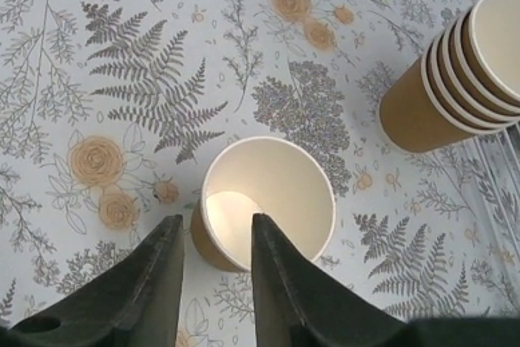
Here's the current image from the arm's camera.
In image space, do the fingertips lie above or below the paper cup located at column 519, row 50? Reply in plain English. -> The fingertips appear below the paper cup located at column 519, row 50 in the frame.
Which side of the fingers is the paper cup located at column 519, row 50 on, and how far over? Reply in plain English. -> That's 20.5 cm to the right.
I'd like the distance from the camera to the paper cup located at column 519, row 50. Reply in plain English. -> The camera is 35.8 cm from the paper cup located at column 519, row 50.
